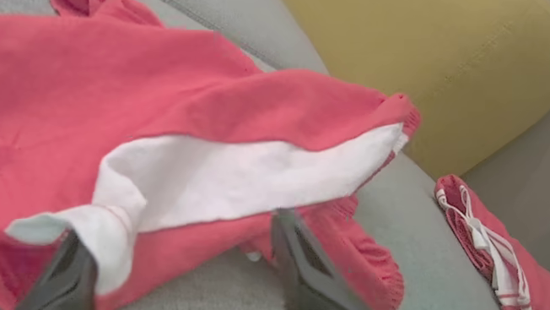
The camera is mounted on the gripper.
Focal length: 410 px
What's the depth to the garment at [52, 88]?
Options: 46mm | 82mm | 257mm | 145mm
145mm
The point at [474, 68] is it farther from camera than the point at [33, 138]?
Options: Yes | No
Yes
Work out how far the point at [509, 40] is from the camera's viewpoint.
Options: 755mm | 380mm
755mm
Range to the point at [460, 283]?
Options: 249mm | 383mm | 904mm | 588mm
383mm
If you measured from the camera, would the point at [124, 156] or the point at [188, 160] be closer?
Options: the point at [188, 160] | the point at [124, 156]
the point at [124, 156]
Camera-to-point at [342, 247] range?
Options: 196mm | 400mm
196mm
